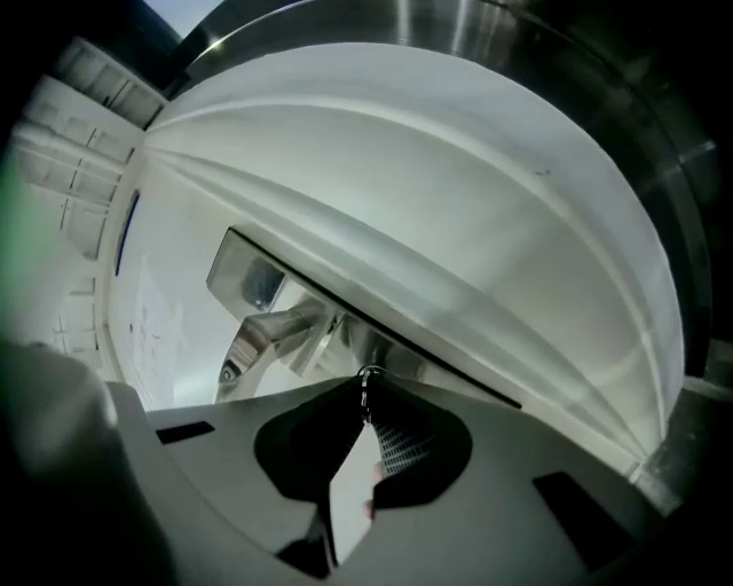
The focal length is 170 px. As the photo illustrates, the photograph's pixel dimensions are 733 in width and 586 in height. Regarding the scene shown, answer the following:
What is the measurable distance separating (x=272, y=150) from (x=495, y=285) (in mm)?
174

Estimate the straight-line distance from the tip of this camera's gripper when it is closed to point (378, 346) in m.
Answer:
0.023

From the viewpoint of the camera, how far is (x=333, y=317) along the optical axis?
0.119 metres

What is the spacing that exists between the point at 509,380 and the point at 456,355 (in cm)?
4.9

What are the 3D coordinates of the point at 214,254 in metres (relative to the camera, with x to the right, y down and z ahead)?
(-0.168, -0.041, 0.151)

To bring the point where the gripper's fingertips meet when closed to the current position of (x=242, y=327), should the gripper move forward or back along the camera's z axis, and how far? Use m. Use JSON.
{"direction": "back", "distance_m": 0.029}

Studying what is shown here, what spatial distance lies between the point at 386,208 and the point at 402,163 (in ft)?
0.091

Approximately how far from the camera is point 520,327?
8.1 centimetres

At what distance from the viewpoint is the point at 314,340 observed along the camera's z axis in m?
0.121

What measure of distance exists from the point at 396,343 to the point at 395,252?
61 millimetres

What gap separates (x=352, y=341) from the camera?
0.391ft

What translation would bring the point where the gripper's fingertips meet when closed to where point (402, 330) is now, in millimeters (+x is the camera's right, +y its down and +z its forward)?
(31, -27, 11)

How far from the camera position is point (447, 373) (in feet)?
0.359

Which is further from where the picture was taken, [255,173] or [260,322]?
[255,173]

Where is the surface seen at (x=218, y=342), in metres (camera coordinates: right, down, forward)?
(-0.163, 0.055, 0.150)

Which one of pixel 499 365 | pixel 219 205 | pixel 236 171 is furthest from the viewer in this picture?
pixel 219 205

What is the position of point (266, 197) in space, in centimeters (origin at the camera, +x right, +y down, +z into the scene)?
(-7.4, -6.9, 10.6)

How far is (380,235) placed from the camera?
9.3 centimetres

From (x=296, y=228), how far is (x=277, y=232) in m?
0.016

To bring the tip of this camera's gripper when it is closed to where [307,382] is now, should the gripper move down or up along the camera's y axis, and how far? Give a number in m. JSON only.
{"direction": "down", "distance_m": 0.023}

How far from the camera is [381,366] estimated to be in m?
0.117

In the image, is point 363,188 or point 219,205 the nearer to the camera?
point 363,188

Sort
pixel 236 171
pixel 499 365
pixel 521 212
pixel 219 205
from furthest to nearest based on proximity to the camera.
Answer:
pixel 219 205
pixel 236 171
pixel 499 365
pixel 521 212

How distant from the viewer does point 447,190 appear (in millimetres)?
78

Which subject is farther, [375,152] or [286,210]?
[286,210]

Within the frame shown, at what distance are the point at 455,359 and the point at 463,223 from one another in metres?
0.088

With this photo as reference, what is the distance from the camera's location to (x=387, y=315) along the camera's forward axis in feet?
0.391
